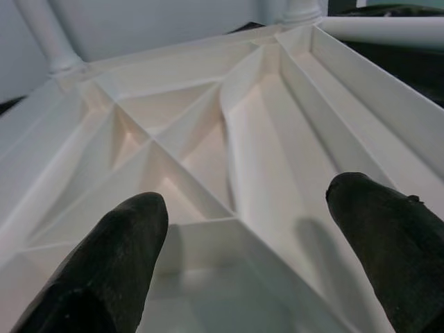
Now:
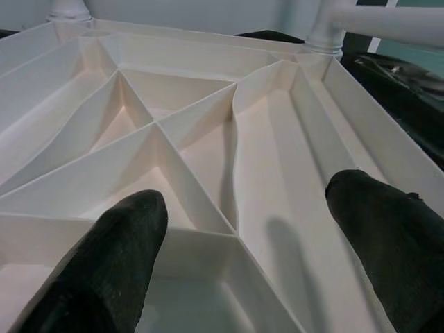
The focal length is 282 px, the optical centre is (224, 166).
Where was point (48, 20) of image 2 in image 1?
[49, 77]
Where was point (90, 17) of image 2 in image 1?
[83, 63]
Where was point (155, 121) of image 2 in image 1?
[152, 138]
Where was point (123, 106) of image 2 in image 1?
[128, 133]
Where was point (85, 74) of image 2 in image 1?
[91, 114]
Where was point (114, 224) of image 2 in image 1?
on the gripper
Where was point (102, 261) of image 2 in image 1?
on the gripper
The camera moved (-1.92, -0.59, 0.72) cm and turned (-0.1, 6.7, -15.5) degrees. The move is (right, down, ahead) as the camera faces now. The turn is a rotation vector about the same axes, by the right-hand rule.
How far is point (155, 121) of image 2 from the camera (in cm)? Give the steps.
Match in image 1: (152, 138)
Lens distortion: small
Without the rotation = (152, 138) rotated by (0.1, -6.7, 15.5) degrees = (127, 113)
Parallax in x = 127 - 155 = -28 px
Pixels from centre = 127 - 224 = -97 px
Depth = (focal length * move right - pixels from centre * move ahead) / parallax = (282 * (-1.92) - (-97) * 0.72) / (-28) = (-541.44 - (-69.84)) / (-28) = -471.6 / (-28) = 16.8 cm
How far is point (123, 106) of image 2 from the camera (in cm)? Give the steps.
Match in image 1: (128, 133)
Lens distortion: small
Without the rotation = (128, 133) rotated by (0.1, -6.7, 15.5) degrees = (103, 101)
Parallax in x = 103 - 123 = -20 px
Pixels from centre = 103 - 224 = -121 px
Depth = (focal length * move right - pixels from centre * move ahead) / parallax = (282 * (-1.92) - (-121) * 0.72) / (-20) = (-541.44 - (-87.12)) / (-20) = -454.32 / (-20) = 22.7 cm
